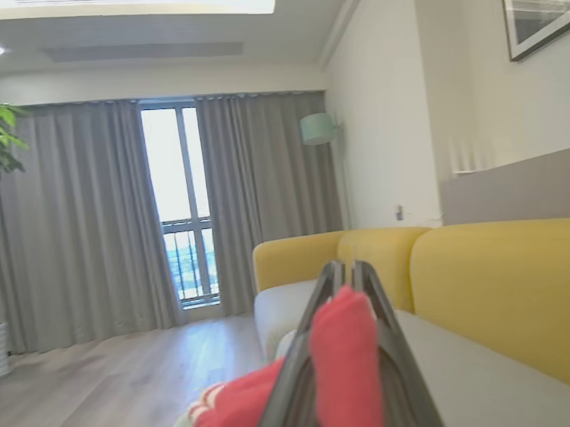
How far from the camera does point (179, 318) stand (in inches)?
133.64

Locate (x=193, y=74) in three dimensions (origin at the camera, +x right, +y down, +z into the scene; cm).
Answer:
(-78.4, -122.0, 352.4)

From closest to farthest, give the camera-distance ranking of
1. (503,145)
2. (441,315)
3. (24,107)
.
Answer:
(441,315)
(503,145)
(24,107)

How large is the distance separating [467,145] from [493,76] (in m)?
0.335

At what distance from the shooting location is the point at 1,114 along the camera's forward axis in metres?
2.803

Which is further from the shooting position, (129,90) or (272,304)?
(129,90)

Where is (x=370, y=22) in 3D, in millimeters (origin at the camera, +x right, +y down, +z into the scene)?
(550, -1234, 2413)

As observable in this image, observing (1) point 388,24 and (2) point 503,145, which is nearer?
(2) point 503,145

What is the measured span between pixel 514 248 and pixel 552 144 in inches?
28.92

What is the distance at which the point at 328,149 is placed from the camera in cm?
370.7

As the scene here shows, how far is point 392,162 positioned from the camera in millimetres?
2279

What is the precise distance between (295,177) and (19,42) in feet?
7.506

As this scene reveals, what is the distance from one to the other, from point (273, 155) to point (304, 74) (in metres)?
0.827

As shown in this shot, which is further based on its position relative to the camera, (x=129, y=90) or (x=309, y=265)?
(x=129, y=90)

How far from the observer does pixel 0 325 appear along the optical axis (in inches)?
103.31

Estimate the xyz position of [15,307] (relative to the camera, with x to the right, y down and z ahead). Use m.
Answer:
(-2.159, 0.767, 3.235)

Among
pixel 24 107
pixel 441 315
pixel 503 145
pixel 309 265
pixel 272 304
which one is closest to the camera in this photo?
pixel 441 315

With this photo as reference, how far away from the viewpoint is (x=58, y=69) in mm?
3407

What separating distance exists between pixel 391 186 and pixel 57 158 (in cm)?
279.7

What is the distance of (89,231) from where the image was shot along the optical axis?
3413 millimetres

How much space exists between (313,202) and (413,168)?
169.4 centimetres

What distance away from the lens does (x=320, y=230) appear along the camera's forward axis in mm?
3625

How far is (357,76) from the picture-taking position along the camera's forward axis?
2.727 meters
